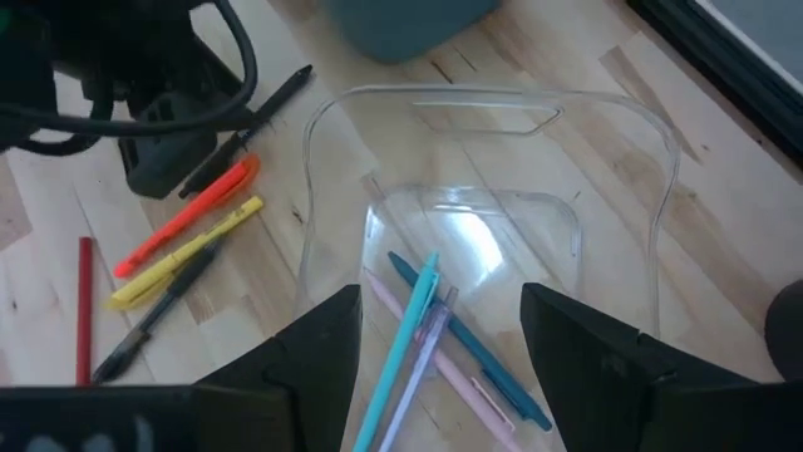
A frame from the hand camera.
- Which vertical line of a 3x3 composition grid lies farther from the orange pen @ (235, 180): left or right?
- right
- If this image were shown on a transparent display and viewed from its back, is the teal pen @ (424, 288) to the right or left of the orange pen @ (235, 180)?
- left
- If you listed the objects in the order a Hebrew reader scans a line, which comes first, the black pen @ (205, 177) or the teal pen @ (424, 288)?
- the teal pen
